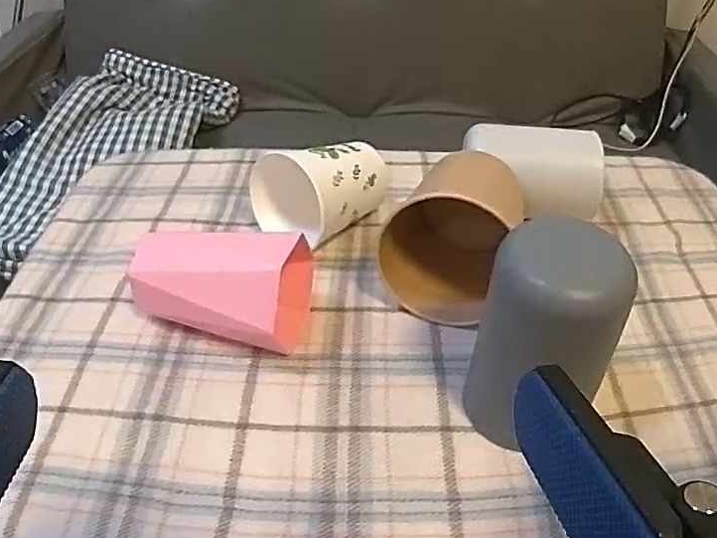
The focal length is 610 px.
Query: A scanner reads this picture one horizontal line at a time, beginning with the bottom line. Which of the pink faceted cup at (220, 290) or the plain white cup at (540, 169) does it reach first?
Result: the pink faceted cup
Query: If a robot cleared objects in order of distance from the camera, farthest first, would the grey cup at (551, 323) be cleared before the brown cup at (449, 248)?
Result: no
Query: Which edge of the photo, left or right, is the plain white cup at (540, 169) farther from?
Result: left
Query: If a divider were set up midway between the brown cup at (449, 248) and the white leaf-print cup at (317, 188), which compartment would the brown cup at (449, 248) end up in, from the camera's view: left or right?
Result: right
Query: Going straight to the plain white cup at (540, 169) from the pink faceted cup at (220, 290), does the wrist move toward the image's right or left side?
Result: right
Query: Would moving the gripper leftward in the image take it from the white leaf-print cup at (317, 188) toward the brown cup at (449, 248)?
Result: no
